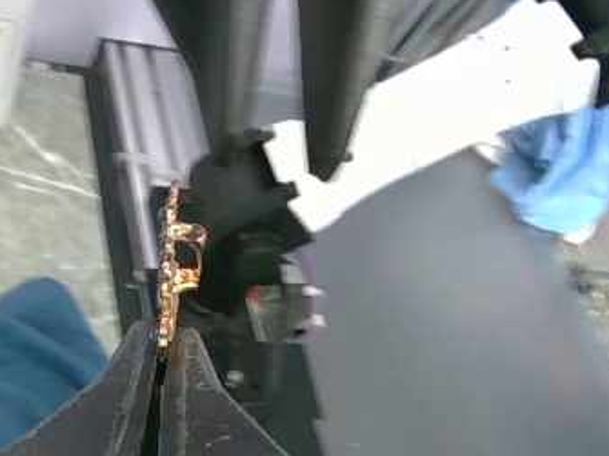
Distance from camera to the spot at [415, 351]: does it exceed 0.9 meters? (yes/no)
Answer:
No
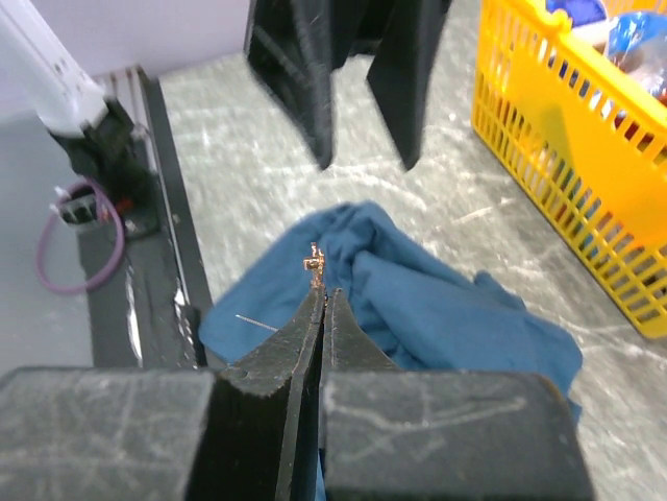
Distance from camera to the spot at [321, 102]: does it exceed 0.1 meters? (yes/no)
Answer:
Yes
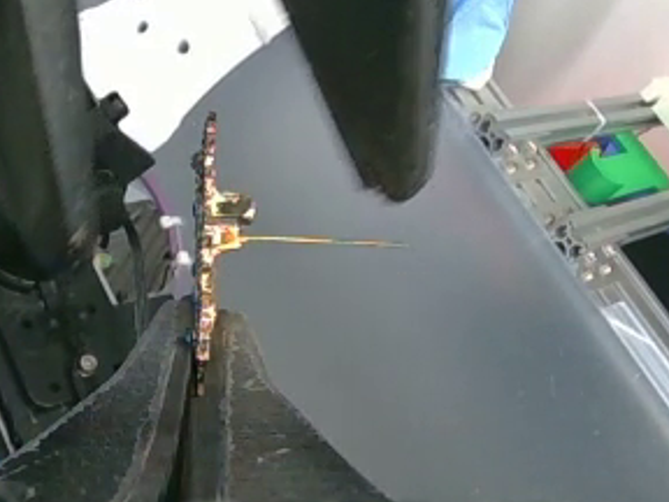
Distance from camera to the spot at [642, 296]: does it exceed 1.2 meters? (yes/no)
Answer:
No
